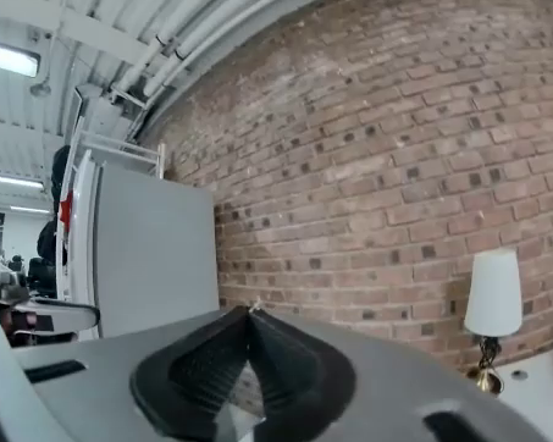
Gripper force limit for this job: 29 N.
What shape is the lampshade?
A tapered cylinder, slightly narrower at the top
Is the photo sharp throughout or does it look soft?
It looks somewhat soft and grainy, with fine details smeared.
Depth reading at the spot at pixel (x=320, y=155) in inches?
Roughly 26.3 inches from the viewpoint.
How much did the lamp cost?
Can't tell from the photo
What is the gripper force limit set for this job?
29 N
